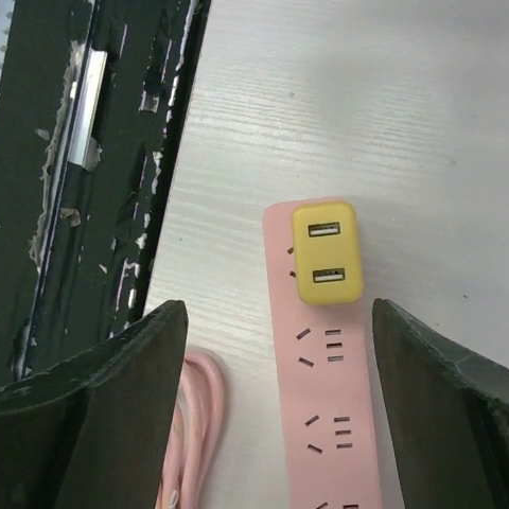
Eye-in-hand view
**Question:** Scanning upward from the bottom edge of the image, which of the yellow plug or the pink socket strip do you hit first?
**Answer:** the pink socket strip

**Question:** Reading the picture upward from its lower edge, which comes last, the yellow plug or the pink socket strip?
**Answer:** the yellow plug

